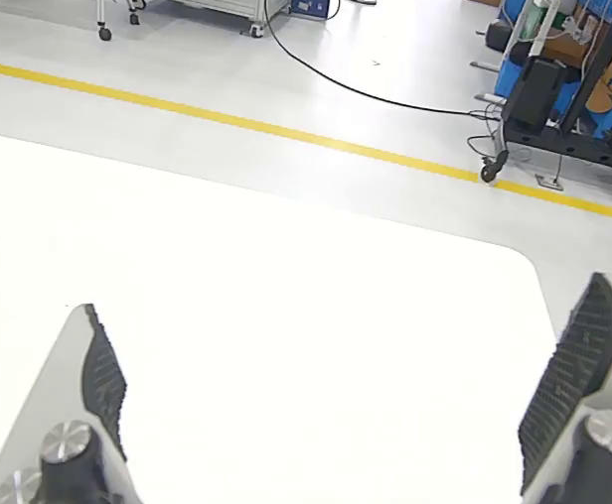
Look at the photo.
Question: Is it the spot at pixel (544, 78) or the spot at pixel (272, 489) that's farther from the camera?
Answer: spot at pixel (544, 78)

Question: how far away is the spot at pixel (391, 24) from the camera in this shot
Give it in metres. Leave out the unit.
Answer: 3.83

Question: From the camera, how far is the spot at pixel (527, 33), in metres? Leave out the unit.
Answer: 2.85

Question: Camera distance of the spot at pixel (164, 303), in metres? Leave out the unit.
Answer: 0.37

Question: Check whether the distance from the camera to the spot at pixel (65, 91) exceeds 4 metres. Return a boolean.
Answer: False

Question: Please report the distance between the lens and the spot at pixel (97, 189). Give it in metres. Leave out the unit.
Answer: 0.47

